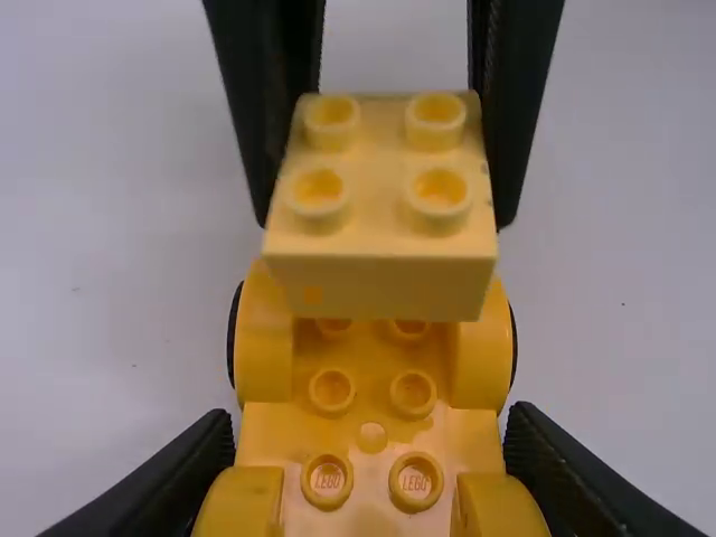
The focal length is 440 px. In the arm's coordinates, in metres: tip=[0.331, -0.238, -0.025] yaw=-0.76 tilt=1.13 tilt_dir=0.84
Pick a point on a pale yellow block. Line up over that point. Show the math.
Pale yellow block: at (380, 214)
Where the gripper would land: (369, 431)
Gap right in the picture ≈ 0.005 m
Gap up in the picture ≈ 0.014 m
Picture right, in the arm's axes = (cos(yaw), sin(yaw)) = (cos(-0.76), sin(-0.76)) = (0.725, -0.689)
Picture up, in the arm's axes = (-sin(yaw), cos(yaw)) = (0.689, 0.725)
Move = gap right × picture right + gap up × picture up = 0.005 × (0.725, -0.689) + 0.014 × (0.689, 0.725) = (0.013, 0.007) m
Target = tip + move = (0.331, -0.238) + (0.013, 0.007) = (0.344, -0.231) m
Length of the move = √(0.013² + 0.007²) = 0.015 m
Already lined up (within 0.02 m)? 0.015 < 0.02, so yes
